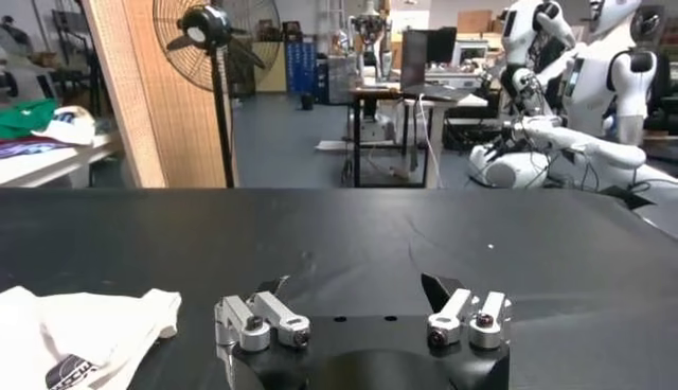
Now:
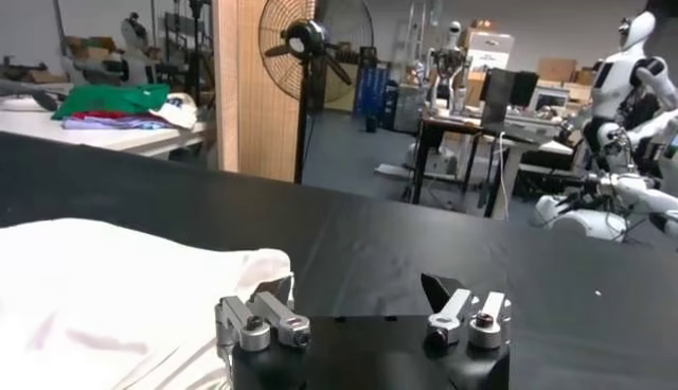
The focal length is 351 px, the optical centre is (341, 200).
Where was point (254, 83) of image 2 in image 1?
[164, 79]
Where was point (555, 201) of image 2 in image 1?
[485, 150]
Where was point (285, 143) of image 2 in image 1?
[211, 138]
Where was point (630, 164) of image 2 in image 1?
[539, 106]
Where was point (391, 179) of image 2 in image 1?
[332, 154]
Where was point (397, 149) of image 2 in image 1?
[336, 123]
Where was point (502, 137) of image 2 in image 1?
[422, 99]
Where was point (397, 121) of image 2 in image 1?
[332, 94]
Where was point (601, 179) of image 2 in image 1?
[514, 125]
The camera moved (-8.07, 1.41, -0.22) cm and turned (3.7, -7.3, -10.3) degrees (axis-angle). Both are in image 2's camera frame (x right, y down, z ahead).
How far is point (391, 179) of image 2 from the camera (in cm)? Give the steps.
In image 1: (332, 154)
Lens distortion: small
Without the rotation = (332, 154) rotated by (-3.7, 7.3, 10.3) degrees = (383, 180)
Disparity in x = 383 - 391 = -8 px, too small to triangulate
Estimated depth: about 346.1 cm
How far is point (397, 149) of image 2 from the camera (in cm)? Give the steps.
In image 1: (336, 123)
Lens distortion: small
Without the rotation = (336, 123) rotated by (-3.7, 7.3, 10.3) degrees = (392, 150)
Disparity in x = 392 - 397 = -5 px, too small to triangulate
Estimated depth: about 472.9 cm
